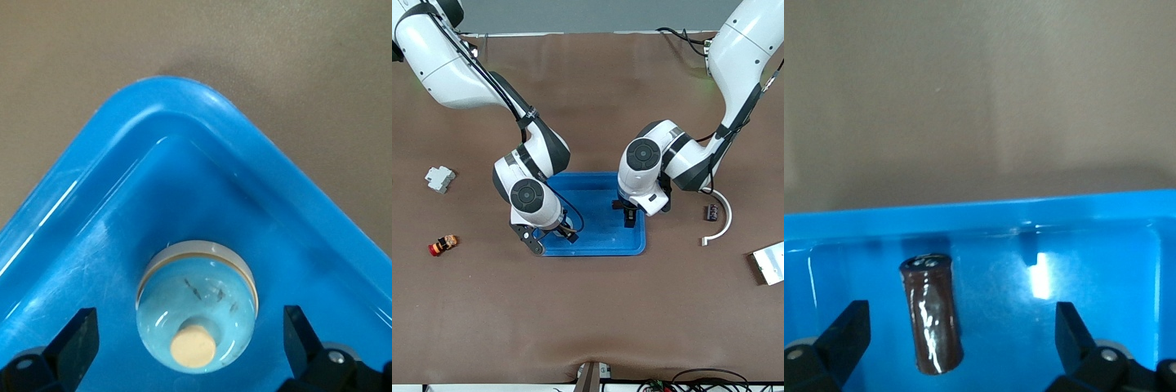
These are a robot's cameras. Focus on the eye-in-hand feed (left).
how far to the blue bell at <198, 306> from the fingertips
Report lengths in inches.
1.1
